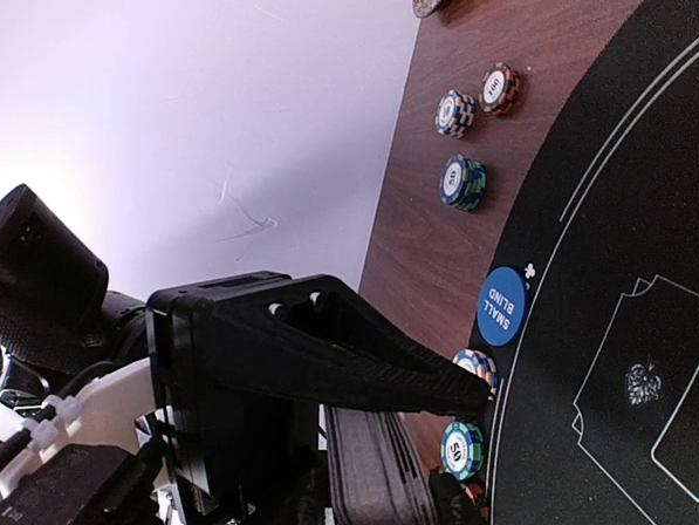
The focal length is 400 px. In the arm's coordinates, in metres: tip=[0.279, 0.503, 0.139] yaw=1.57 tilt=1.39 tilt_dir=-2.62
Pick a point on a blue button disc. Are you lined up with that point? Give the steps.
Blue button disc: pixel (504, 299)
Going straight down, the gripper lands at: (377, 490)
Gap right in the image ≈ -0.061 m, after correcting for the viewing angle (in raw pixels, the point is right of the landing spot)
Gap up in the image ≈ 0.114 m
Image right, in the arm's axes = (cos(yaw), sin(yaw)) = (cos(1.57), sin(1.57)) = (0.001, 1.000)
Image up, in the arm's axes = (-sin(yaw), cos(yaw)) = (-1.000, 0.001)
Move = gap right × image right + gap up × image up = -0.061 × (0.001, 1.000) + 0.114 × (-1.000, 0.001) = (-0.114, -0.061) m
Goal = tip + move = (0.279, 0.503) + (-0.114, -0.061) = (0.165, 0.442) m
Length of the move = √((-0.114)² + (-0.061)²) = 0.129 m
Lined up (within 0.02 m)? 0.129 ≥ 0.02, so no
